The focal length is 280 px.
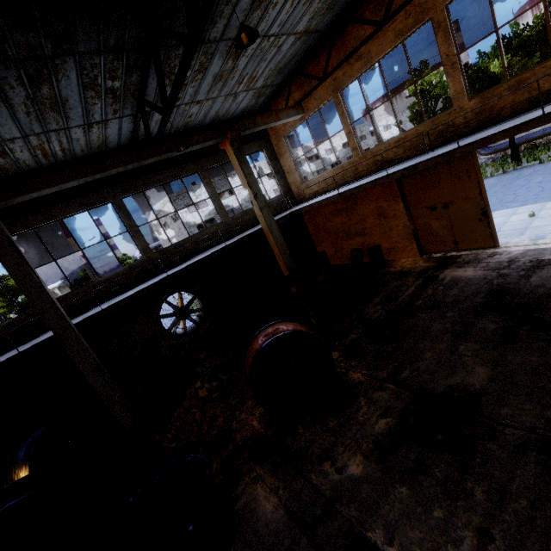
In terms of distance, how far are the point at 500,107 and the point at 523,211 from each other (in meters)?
7.30

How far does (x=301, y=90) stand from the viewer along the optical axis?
12398mm

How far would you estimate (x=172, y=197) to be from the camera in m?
34.3

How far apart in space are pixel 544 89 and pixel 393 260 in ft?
24.2

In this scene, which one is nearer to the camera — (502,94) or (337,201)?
(502,94)

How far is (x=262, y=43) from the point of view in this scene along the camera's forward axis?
365 inches

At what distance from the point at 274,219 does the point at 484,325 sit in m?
8.08

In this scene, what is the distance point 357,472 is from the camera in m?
4.83

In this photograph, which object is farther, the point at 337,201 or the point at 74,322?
the point at 337,201

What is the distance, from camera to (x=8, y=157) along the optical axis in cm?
870

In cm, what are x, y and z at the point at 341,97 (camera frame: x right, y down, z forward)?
(269, -726, 1125)

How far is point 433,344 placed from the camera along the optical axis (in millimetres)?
6855

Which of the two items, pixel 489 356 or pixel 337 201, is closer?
pixel 489 356

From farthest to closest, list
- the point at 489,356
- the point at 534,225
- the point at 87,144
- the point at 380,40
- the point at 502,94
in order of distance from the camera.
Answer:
the point at 534,225, the point at 87,144, the point at 380,40, the point at 502,94, the point at 489,356

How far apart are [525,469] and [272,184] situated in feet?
137

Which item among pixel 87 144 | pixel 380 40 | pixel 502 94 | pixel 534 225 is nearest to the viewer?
pixel 502 94

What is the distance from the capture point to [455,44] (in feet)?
26.0

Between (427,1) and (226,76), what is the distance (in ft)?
21.6

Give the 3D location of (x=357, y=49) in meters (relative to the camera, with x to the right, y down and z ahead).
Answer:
(2.93, -8.04, 9.80)

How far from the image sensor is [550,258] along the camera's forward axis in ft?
26.1

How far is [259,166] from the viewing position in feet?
134

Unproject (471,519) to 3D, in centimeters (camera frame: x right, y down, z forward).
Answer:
(259, 322, 364)

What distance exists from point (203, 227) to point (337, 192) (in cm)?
4726
